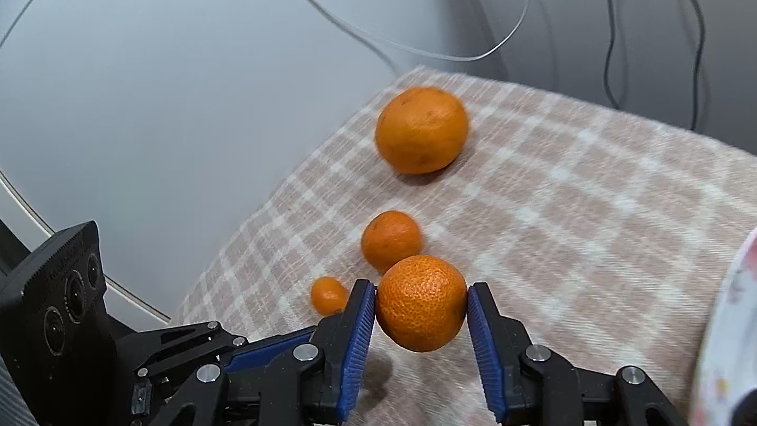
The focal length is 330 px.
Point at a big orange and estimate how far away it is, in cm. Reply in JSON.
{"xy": [422, 295], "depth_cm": 11.1}
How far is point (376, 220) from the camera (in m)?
0.21
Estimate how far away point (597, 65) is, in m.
0.37
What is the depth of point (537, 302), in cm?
15.7
